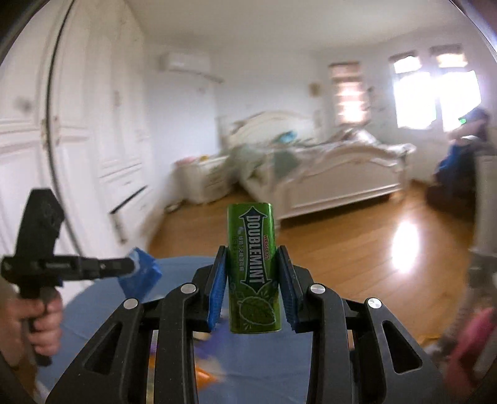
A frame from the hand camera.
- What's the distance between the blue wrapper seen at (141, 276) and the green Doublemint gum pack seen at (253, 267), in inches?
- 5.4in
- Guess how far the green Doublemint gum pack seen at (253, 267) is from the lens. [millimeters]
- 106mm
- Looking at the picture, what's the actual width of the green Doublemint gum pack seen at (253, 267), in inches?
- 1.1in
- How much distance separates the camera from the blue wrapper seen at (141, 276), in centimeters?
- 16.9cm
